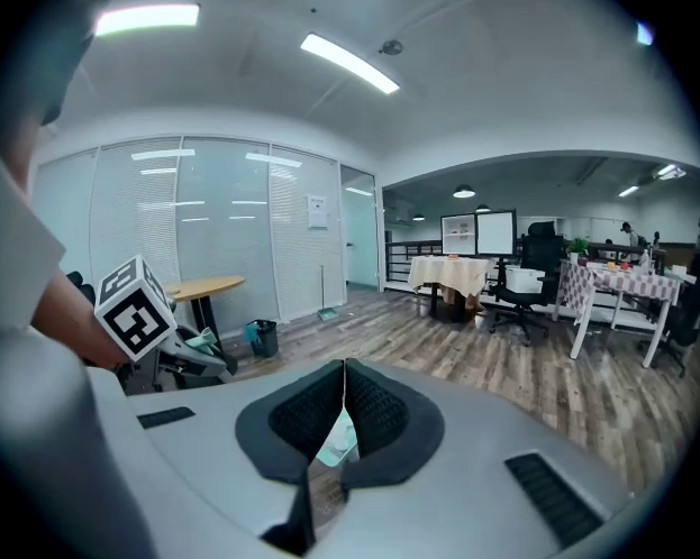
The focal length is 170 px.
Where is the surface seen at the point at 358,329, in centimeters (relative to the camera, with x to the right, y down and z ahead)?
(10.3, 56.8, 187.8)

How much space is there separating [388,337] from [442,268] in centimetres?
87.7

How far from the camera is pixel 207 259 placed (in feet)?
4.973

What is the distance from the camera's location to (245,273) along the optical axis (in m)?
1.807

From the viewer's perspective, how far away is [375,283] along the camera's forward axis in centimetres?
342.5

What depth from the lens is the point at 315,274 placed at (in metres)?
2.412

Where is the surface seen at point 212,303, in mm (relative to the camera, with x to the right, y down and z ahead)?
(-1540, 278, 1583)

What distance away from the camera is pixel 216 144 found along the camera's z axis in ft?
4.417

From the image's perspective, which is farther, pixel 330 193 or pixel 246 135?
pixel 330 193

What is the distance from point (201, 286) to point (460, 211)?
20.353ft

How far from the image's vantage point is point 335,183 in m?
2.475

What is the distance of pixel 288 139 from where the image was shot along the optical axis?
6.291ft

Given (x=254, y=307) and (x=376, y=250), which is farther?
(x=376, y=250)

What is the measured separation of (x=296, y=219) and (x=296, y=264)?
0.610 m

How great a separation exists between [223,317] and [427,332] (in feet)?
7.501

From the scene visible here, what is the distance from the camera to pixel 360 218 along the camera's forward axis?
3.397 m

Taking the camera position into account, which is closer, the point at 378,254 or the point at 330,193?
the point at 330,193
